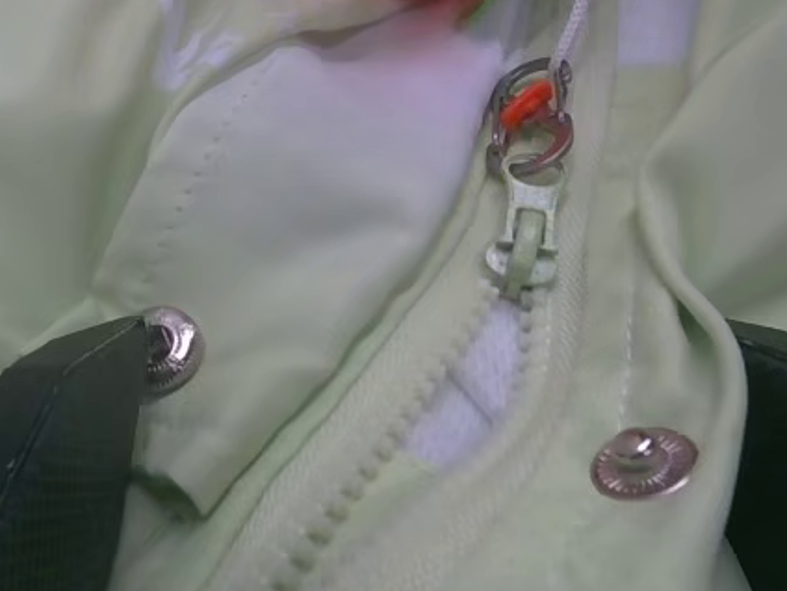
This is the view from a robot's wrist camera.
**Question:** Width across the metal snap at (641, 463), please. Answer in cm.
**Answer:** 1.1 centimeters

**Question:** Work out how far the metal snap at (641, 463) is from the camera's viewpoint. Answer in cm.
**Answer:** 8.1 centimeters

